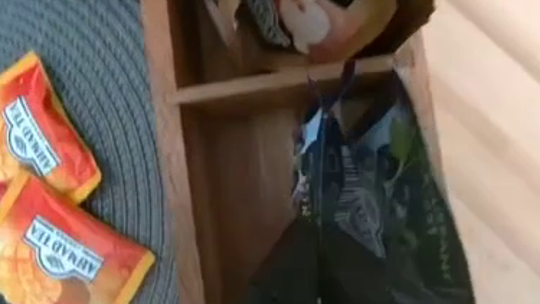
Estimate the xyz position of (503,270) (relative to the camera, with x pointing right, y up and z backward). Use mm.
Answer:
(84, -42, -166)

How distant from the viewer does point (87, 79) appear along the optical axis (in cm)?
19.2

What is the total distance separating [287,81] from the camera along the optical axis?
13.1 cm

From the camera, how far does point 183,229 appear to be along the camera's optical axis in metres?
0.134

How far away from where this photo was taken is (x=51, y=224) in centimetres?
18.2

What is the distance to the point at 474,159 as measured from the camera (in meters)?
0.170

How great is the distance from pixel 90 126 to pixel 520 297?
0.177 metres

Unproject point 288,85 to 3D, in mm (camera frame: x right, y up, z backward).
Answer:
(5, 19, -132)

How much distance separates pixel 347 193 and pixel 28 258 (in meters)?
0.135

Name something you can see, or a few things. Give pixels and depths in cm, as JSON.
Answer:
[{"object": "dark tea sachet", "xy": [386, 209], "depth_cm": 11.6}]

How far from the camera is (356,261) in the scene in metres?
0.081

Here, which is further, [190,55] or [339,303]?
[190,55]

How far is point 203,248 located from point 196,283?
0.012 metres

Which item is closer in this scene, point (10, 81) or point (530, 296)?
point (530, 296)

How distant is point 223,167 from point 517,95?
110 millimetres

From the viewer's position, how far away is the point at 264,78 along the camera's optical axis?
5.19 inches

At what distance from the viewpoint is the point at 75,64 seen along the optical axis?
19.4 centimetres

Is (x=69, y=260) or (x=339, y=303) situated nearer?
(x=339, y=303)
